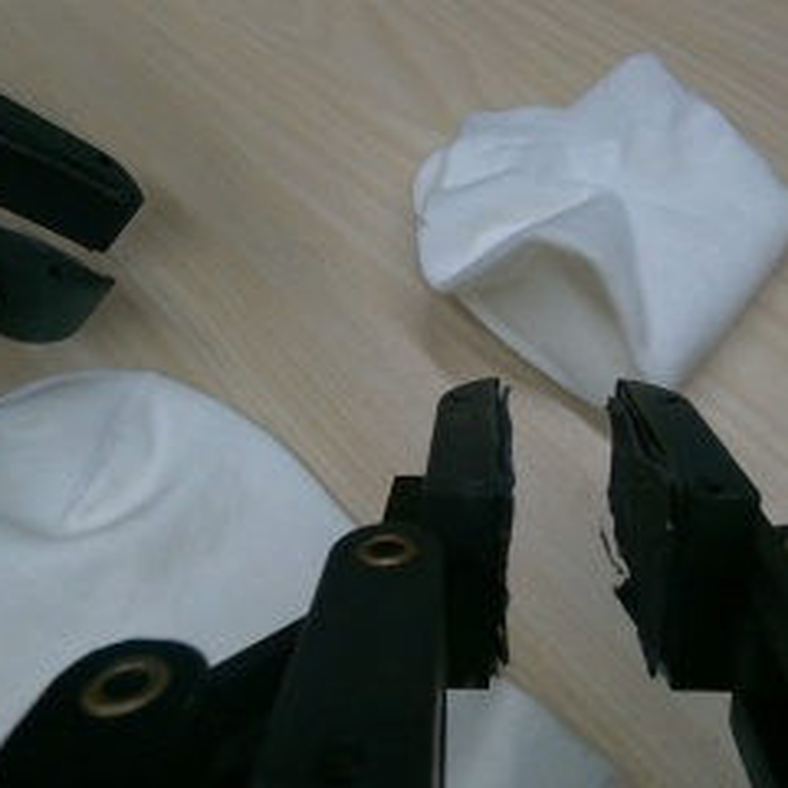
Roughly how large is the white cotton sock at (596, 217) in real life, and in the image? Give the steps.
Actual size ~ 8.9 cm
Endpoints: (479, 115), (726, 331)
Apparent size = sqrt((726 - 479)**2 + (331 - 115)**2) = 328 px
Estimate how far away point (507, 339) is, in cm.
17.7
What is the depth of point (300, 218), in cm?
20.1
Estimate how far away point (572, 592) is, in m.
0.158
